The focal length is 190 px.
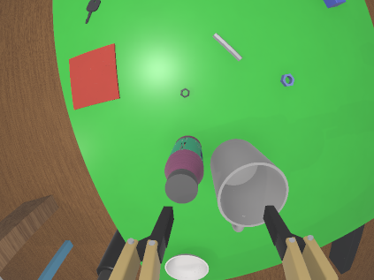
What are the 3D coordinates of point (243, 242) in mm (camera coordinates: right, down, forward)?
(113, 212, 338)

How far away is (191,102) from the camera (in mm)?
284

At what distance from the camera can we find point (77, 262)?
1.205m

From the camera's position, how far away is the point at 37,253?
124.4cm

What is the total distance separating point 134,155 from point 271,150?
0.752ft

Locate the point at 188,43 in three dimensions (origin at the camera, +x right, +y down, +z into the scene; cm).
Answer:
(-0.2, -14.7, 26.5)

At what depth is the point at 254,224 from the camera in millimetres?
197

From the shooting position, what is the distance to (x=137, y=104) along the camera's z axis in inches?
11.37

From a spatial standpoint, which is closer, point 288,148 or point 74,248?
point 288,148

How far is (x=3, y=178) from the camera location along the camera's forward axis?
3.529ft

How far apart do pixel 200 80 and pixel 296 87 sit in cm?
16.0

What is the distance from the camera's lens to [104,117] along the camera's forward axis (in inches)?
11.65

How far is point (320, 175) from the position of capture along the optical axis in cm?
29.8

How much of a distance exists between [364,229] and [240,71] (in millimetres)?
1936

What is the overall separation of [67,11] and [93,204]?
42.46 inches

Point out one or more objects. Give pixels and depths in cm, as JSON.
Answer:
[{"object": "mug", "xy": [246, 184], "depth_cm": 29.7}, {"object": "nut", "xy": [290, 79], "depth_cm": 26.2}, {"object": "key", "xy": [92, 7], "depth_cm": 25.1}, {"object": "bowl", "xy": [187, 266], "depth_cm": 35.5}, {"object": "bottle", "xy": [184, 162], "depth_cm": 18.7}, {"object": "tile", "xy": [94, 77], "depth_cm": 27.9}]

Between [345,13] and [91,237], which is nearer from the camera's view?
[345,13]
